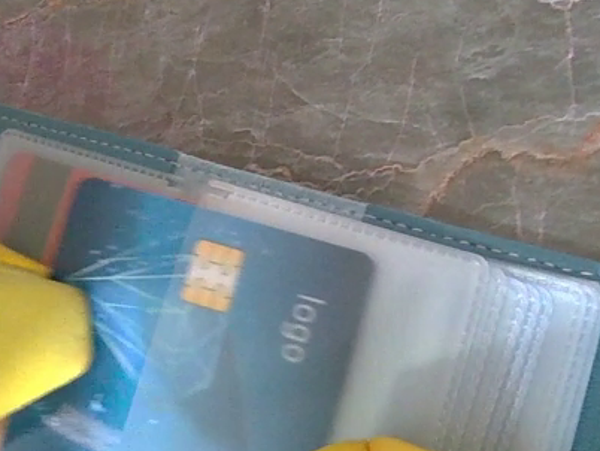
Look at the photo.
Where along the depth axis is the point at column 333, row 366, counting from the camera (inches)? Round it. Use a full sentence. The depth of the point at column 333, row 366 is 4 in.
Not the pixel distance, the real one: how far is the point at column 527, row 105 from the point at column 238, row 103 (inches)? Round it. Use a full sentence. As the crow flies, the point at column 527, row 105 to the point at column 238, row 103 is 3 in.
What depth would a depth sensor at the camera report for the point at column 538, row 145 (inches)? Round it. Use a full sentence. The point at column 538, row 145 sits 4 in from the camera.
How far is the point at column 106, row 76 from where the picture was taken (inches)? Round it. Use a full sentence. In camera coordinates, the point at column 106, row 76 has a depth of 7 in.
Report the depth value at the point at column 238, row 103. Use inches. Round it. Use a full sentence. The point at column 238, row 103 has a depth from the camera of 6 in.
What's the distance between the point at column 333, row 366 and the point at column 327, row 159 (inches)? Round it. Use a full sentence. The straight-line distance between the point at column 333, row 366 and the point at column 327, row 159 is 2 in.
Quick one: the point at column 527, row 105 or the point at column 327, row 159, which is farther out from the camera? Use a full sentence. Of the point at column 327, row 159 and the point at column 527, row 105, the camera is farther from the point at column 327, row 159.
